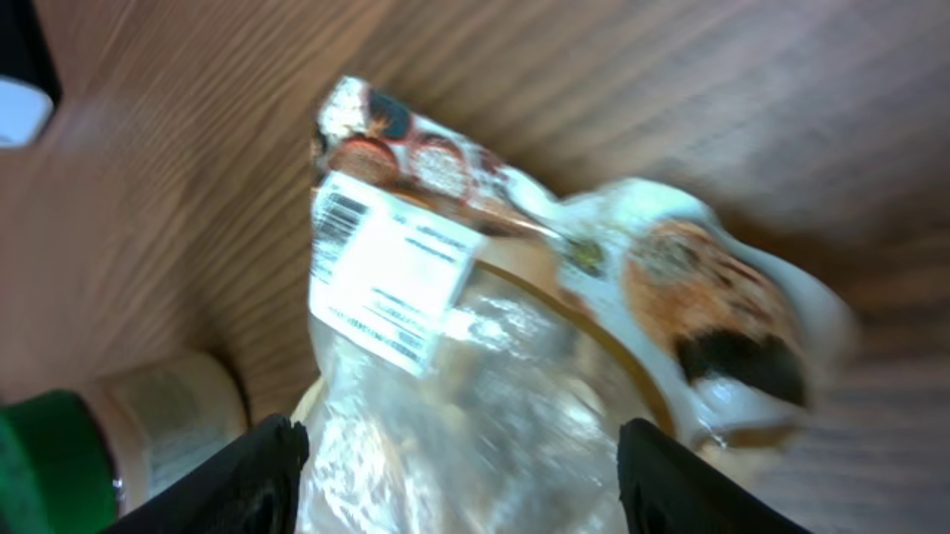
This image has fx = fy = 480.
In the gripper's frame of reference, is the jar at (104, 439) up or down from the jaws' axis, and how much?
3 in down

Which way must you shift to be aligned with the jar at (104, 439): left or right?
left

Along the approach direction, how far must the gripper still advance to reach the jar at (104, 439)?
3 in

